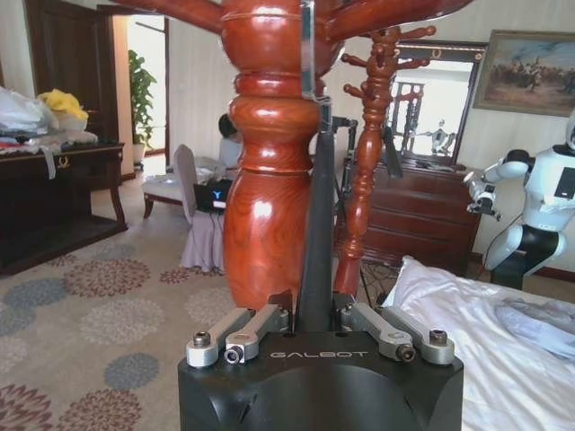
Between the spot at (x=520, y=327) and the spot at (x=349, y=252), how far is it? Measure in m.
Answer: 0.638m
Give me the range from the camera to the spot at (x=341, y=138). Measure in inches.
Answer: 135.1in
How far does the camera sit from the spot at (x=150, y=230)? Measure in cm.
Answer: 334.0cm
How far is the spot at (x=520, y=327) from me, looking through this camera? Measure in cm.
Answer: 121.0cm
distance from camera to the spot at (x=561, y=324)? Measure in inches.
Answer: 46.8in
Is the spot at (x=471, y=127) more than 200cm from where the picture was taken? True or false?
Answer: true
